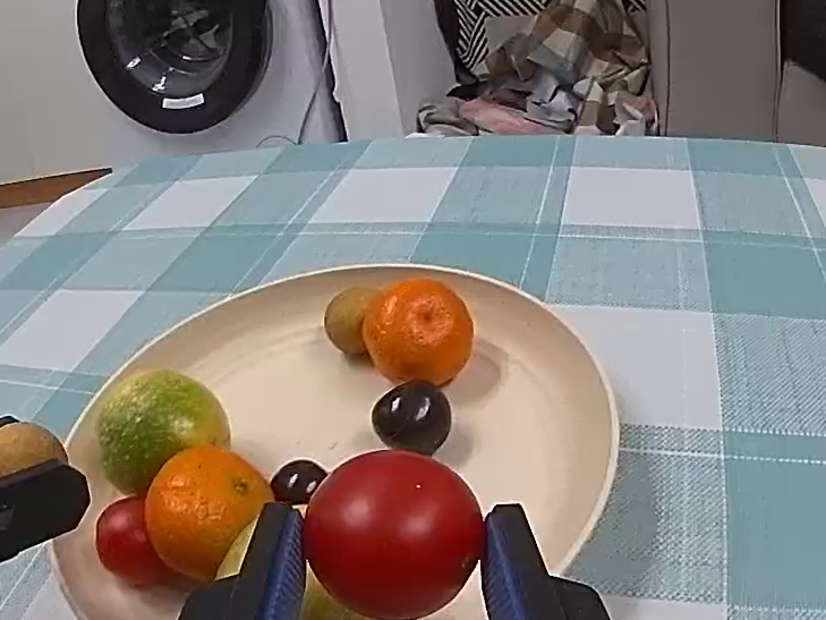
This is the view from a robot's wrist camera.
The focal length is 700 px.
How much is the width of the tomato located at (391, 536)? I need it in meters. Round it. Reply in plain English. Side to side, the width of the tomato located at (391, 536) is about 0.03 meters.
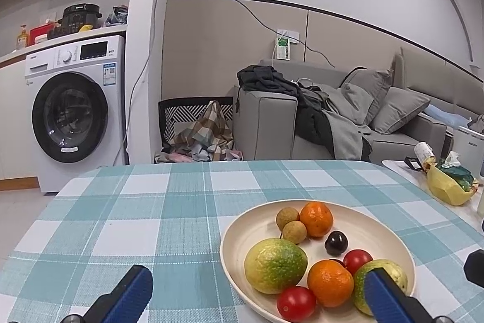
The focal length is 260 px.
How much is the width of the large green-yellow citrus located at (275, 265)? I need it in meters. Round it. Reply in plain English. Side to side, the width of the large green-yellow citrus located at (275, 265) is about 0.05 meters.
